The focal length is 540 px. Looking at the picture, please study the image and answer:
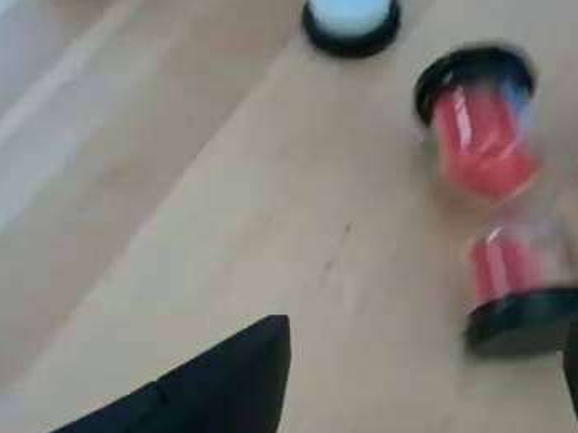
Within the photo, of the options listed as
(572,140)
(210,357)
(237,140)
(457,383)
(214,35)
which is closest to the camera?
(210,357)

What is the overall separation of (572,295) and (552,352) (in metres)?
0.036

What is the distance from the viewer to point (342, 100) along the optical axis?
0.783ft

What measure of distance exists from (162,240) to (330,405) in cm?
9.3

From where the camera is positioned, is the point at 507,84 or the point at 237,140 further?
the point at 237,140

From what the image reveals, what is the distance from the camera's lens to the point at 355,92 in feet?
0.785

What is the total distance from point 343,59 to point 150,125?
0.091 metres

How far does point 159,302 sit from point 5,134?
11.5 cm

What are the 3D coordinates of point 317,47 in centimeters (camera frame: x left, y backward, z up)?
(-1.4, -25.3, 7.7)

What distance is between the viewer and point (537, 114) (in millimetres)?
217

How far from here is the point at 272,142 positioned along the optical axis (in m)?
0.235

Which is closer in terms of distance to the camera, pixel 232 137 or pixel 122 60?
pixel 232 137

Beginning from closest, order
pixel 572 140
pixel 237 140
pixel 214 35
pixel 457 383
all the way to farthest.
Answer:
pixel 457 383 < pixel 572 140 < pixel 237 140 < pixel 214 35

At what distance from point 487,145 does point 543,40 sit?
9.4cm

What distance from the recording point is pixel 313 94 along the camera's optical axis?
24.3 centimetres

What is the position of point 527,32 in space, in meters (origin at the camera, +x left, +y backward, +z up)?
(-0.110, -0.238, 0.085)

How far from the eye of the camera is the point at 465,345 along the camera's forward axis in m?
0.180

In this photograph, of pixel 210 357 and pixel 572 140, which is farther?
pixel 572 140

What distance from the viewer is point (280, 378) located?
9.8 cm

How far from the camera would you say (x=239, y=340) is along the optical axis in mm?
93

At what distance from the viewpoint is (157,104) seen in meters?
0.256

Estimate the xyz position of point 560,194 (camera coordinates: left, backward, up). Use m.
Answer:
(-0.106, -0.199, 0.009)
